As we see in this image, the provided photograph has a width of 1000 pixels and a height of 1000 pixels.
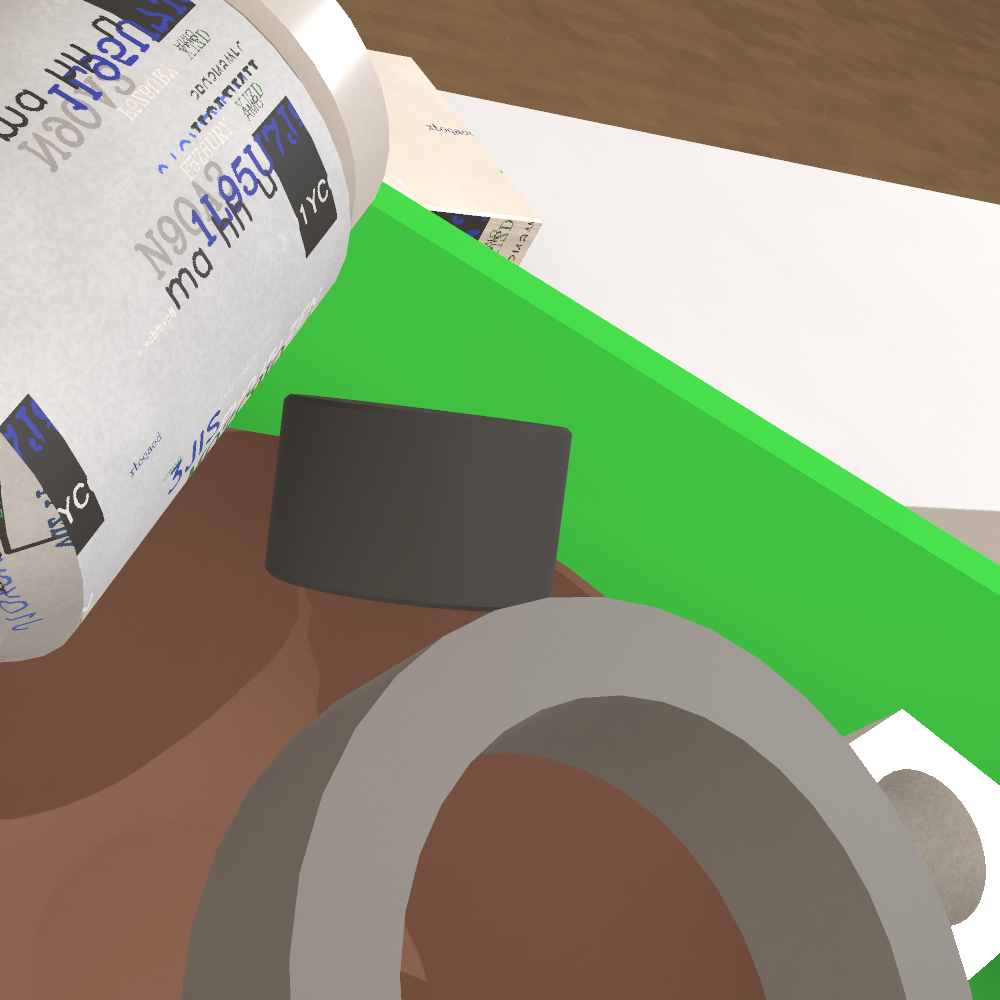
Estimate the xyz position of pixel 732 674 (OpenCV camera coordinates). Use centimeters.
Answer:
(3.0, 2.3, 22.2)

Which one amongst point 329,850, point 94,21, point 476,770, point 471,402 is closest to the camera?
point 329,850

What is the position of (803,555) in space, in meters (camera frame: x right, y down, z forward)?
(0.061, 0.011, 0.346)

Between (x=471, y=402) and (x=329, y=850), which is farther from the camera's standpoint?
(x=471, y=402)

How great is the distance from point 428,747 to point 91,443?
2.03 inches

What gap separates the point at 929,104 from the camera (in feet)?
11.14

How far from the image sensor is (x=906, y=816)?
281mm

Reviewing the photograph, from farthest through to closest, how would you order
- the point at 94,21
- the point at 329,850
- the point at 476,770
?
the point at 476,770, the point at 94,21, the point at 329,850

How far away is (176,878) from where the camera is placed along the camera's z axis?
28.3 cm

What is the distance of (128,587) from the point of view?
29.9 cm

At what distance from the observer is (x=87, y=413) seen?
0.20 meters

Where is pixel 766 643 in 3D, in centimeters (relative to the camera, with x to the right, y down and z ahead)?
(5.5, 3.0, 35.8)

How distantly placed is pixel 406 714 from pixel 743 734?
5.1cm

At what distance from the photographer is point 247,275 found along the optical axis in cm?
21.8

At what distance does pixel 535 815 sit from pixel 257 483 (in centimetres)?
7.8

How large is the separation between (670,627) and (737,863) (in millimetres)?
38

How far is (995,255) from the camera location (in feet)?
2.40

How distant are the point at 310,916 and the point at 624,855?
0.466 ft

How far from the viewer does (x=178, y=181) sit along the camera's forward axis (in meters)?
0.21

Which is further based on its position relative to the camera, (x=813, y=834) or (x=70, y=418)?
(x=813, y=834)

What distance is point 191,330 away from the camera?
0.21 metres

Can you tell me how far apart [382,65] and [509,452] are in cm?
28.1
